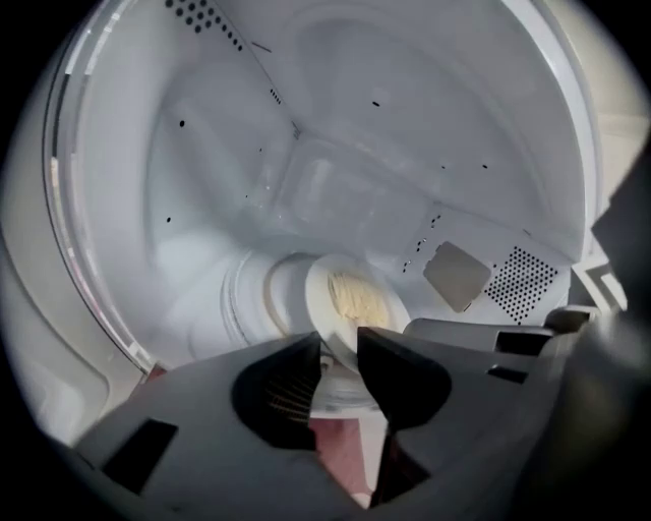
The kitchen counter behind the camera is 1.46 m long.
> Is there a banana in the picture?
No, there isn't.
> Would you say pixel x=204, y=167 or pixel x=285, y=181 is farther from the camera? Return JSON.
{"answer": "pixel x=285, y=181"}
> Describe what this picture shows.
A black-fingered gripper holds a small white dish with pale food on it in front of the white interior of what looks like a microwave.
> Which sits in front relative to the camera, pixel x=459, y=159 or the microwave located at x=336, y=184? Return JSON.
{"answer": "pixel x=459, y=159"}
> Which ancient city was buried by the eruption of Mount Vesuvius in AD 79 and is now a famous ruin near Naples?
The city was Pompeii.
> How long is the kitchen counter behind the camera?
The kitchen counter is 1.46 m long.
